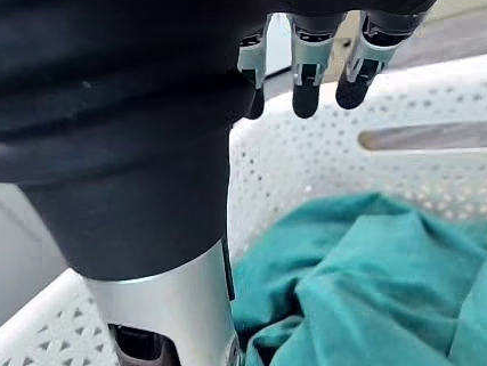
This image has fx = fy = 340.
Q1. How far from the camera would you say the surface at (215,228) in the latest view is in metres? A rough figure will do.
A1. 0.07 meters

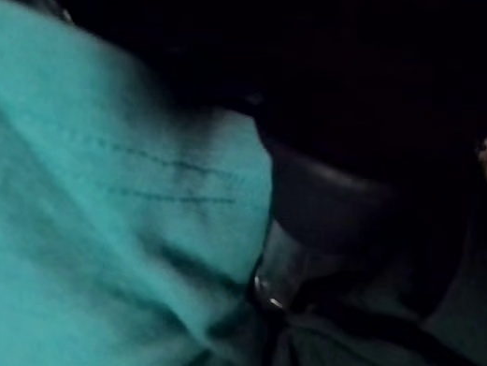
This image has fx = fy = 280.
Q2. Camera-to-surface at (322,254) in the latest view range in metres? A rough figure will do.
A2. 0.07 meters

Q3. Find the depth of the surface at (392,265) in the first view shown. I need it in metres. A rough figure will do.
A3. 0.18 meters

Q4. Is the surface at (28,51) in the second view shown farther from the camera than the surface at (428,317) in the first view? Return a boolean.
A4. false

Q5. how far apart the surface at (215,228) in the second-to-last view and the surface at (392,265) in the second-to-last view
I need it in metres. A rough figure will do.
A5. 0.14 meters

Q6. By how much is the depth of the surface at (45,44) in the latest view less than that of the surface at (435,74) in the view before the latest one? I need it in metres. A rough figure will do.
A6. 0.14 meters

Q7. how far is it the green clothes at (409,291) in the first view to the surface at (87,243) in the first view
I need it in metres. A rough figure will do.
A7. 0.16 meters

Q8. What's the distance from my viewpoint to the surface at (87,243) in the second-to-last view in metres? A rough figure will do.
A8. 0.07 meters

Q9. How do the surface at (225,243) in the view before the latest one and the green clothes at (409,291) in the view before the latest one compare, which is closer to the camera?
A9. the surface at (225,243) in the view before the latest one

